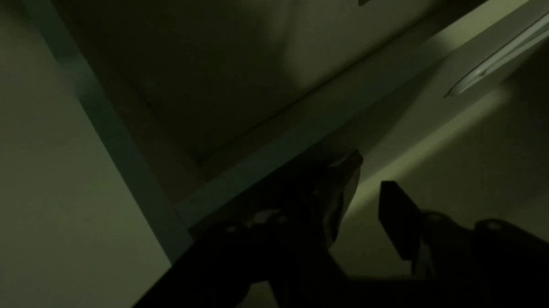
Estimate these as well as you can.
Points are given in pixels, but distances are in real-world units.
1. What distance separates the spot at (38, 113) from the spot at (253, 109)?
27.9 cm
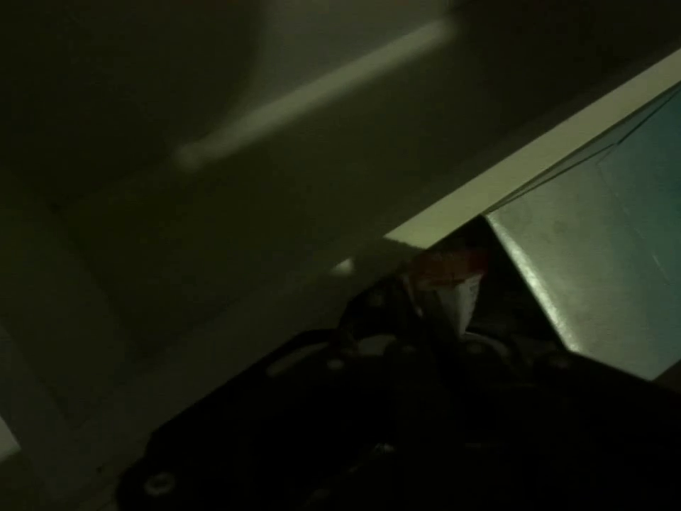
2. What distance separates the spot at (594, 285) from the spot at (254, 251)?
38.5 cm
